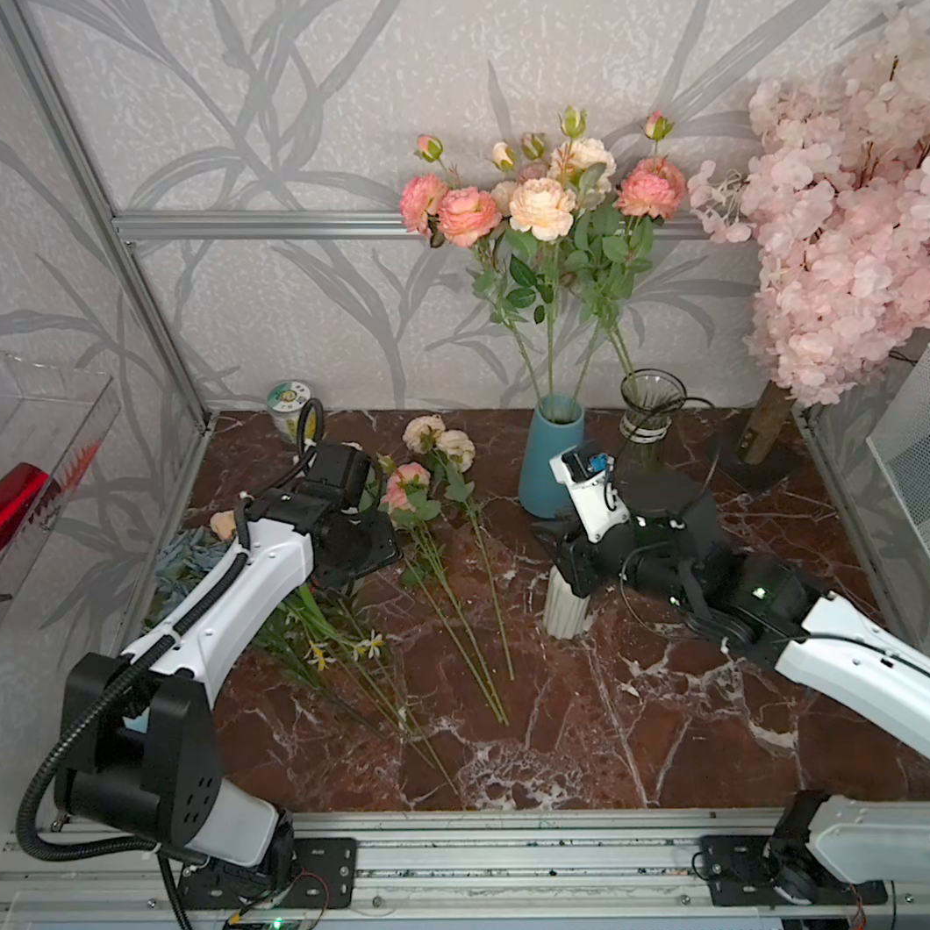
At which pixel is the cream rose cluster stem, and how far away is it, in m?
(551, 211), 0.716 m
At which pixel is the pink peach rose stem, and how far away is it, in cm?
(434, 204), 80.0 cm
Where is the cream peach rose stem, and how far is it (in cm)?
(611, 269), 85.7 cm
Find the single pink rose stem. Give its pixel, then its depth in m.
(652, 190), 0.788 m
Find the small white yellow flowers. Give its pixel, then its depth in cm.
(314, 657), 85.4 cm
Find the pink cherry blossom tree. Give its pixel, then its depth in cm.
(922, 175), 58.9 cm
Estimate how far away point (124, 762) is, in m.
0.45
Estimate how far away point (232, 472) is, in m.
1.15
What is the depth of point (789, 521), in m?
1.09
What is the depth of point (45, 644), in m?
0.85
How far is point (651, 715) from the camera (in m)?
0.88
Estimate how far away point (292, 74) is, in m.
0.83
